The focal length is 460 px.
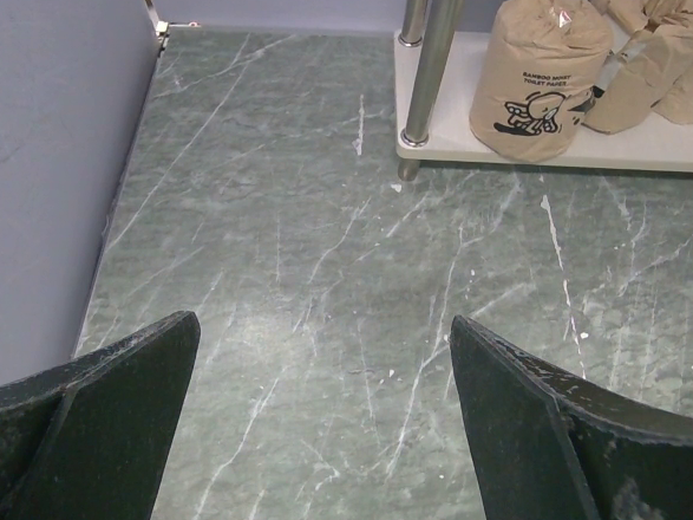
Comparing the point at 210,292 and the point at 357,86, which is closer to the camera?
the point at 210,292

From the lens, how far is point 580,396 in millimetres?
85

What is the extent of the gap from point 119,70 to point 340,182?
0.304 metres

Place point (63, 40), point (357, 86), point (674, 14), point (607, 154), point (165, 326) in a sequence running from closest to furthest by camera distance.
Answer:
point (165, 326) < point (674, 14) < point (63, 40) < point (607, 154) < point (357, 86)

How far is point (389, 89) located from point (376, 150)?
110 mm

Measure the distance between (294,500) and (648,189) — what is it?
0.539 metres

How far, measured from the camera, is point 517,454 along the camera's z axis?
96 mm

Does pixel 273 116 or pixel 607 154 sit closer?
pixel 607 154

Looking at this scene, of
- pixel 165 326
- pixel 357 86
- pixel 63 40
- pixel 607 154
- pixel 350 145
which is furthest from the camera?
pixel 357 86

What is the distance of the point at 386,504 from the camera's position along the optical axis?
0.397 m

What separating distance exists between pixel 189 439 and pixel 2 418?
1.294 ft

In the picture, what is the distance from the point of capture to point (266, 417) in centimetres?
42.7

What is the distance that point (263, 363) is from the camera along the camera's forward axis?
0.451m

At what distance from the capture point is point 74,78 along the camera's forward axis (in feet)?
1.542

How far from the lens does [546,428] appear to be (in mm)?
84

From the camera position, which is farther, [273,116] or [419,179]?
[273,116]

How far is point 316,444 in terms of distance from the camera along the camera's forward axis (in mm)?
418

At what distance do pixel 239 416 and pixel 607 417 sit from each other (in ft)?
1.313

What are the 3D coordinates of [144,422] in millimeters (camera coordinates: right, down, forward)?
(-47, 38, 106)

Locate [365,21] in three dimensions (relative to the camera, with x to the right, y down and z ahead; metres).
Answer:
(0.028, -0.351, 0.685)

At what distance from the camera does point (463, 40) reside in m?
0.585

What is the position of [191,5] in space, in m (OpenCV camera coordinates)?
(-0.224, -0.369, 0.669)

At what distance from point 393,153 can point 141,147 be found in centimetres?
31.3
